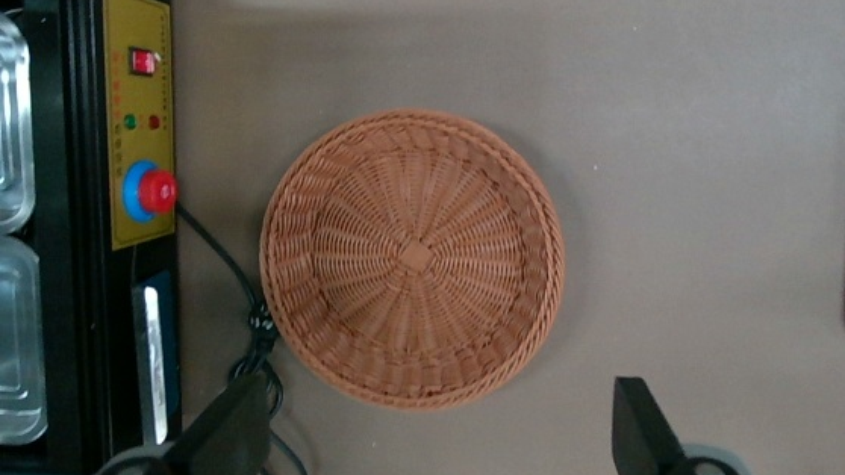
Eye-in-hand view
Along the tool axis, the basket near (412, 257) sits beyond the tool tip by 427 millimeters.
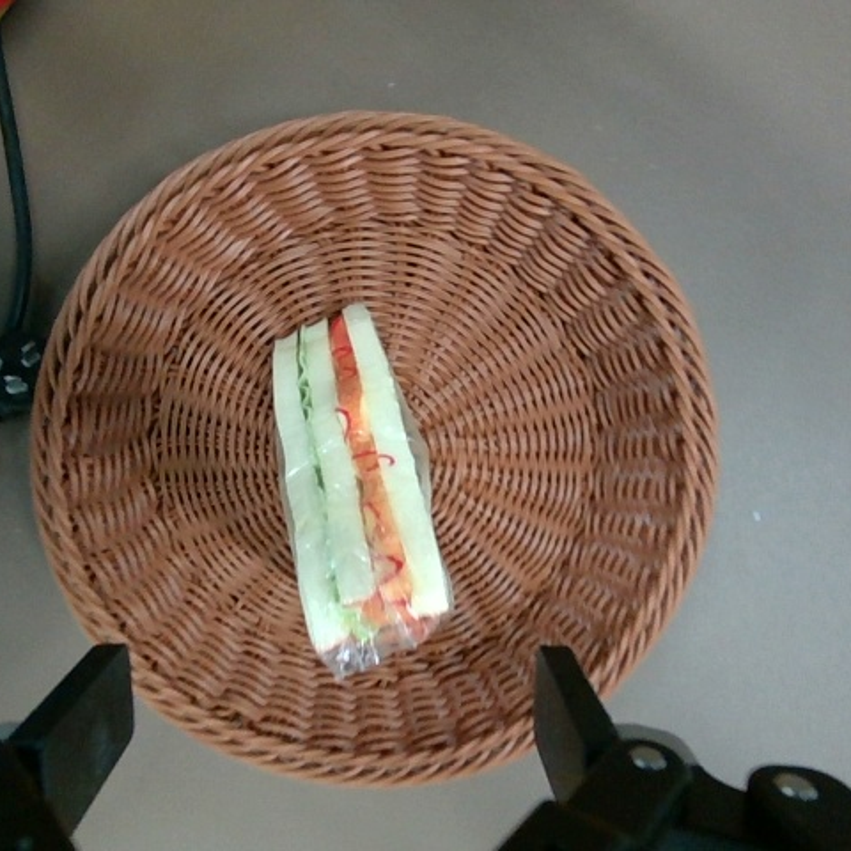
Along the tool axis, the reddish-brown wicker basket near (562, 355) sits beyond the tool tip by 178 millimeters.
